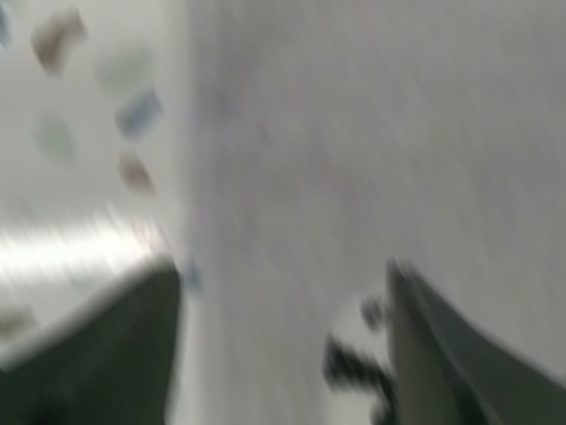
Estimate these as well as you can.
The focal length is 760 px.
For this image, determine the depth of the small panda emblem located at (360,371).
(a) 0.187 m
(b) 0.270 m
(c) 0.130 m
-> b
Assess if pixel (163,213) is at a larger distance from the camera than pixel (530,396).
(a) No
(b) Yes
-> b
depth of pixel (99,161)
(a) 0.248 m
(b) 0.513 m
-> a
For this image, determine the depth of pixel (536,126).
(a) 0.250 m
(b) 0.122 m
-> a
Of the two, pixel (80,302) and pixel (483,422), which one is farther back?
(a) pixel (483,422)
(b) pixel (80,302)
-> b
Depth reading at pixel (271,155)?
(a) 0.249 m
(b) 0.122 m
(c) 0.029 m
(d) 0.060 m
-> a
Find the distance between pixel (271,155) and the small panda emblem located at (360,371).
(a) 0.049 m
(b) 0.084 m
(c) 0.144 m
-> b
